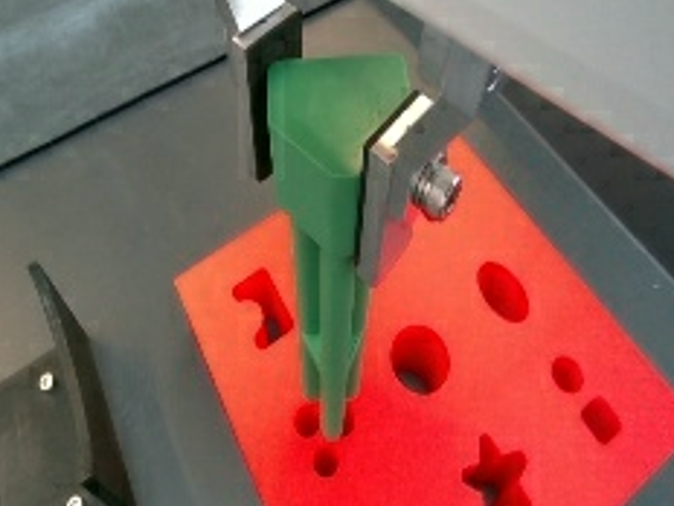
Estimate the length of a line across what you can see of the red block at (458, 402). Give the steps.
True size ≈ 23.3 cm
Edges: (256, 487), (624, 334)
Size in the image = sqrt((624 - 256)^2 + (487 - 334)^2) = 399 px
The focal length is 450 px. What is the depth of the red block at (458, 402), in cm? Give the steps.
Distance from the camera = focal length * true size / size in the image = 450 * 23.3 / 399 = 26.3 cm
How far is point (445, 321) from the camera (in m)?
0.284
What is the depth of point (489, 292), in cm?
31.7
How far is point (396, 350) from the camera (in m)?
0.293
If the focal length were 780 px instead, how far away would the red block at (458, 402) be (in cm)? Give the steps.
Distance from the camera = focal length * true size / size in the image = 780 * 23.3 / 399 = 45.5 cm
